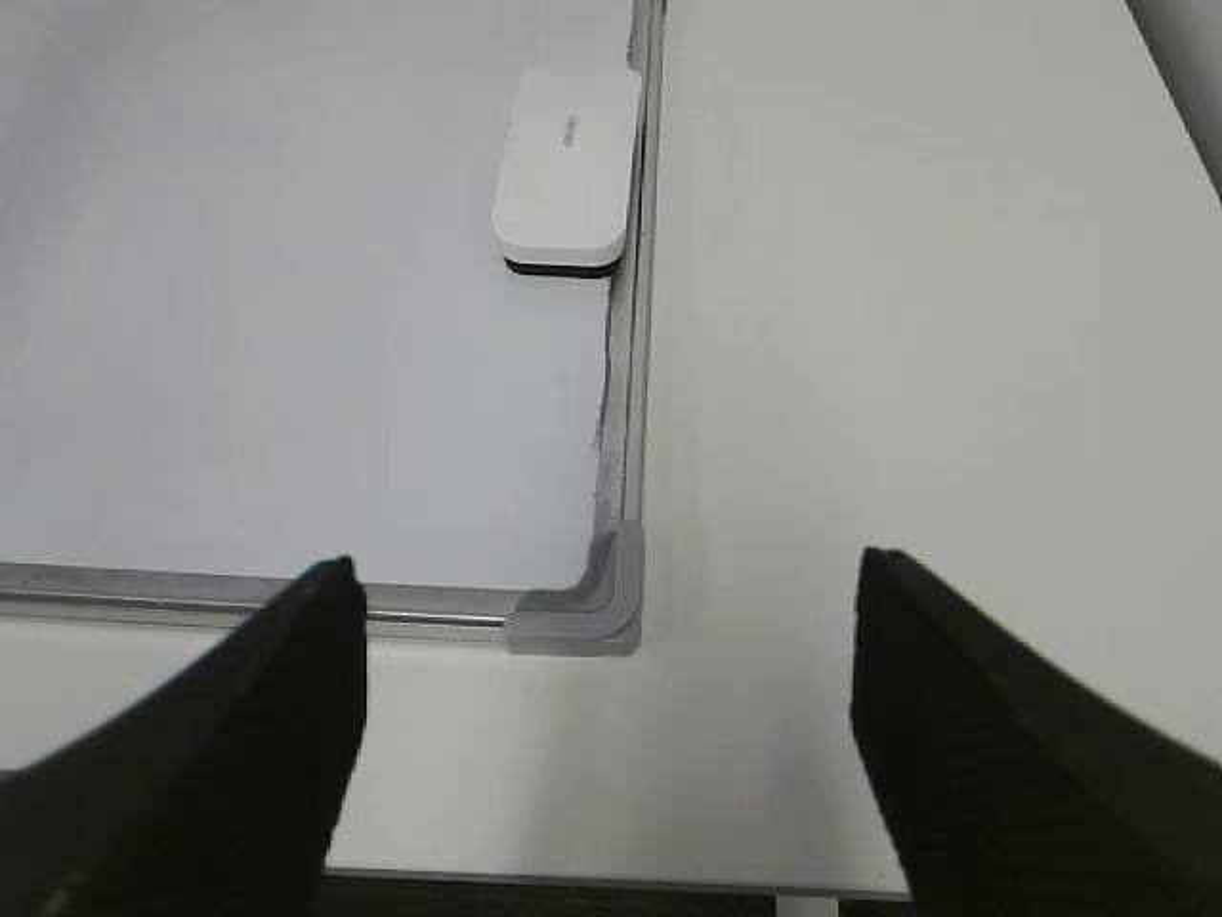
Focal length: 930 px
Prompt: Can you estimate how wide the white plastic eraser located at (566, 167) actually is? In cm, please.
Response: 6.2

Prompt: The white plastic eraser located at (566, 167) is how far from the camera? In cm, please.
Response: 44.7

